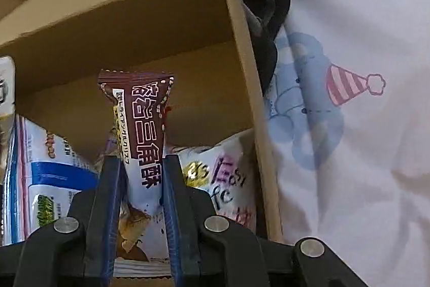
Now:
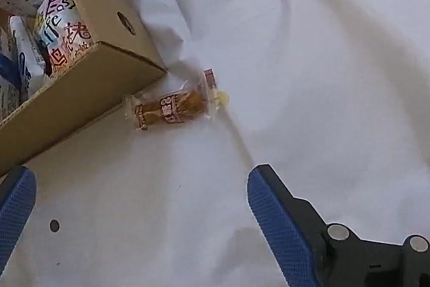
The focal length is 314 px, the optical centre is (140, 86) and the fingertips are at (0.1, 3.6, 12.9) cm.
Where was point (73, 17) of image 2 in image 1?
[242, 198]
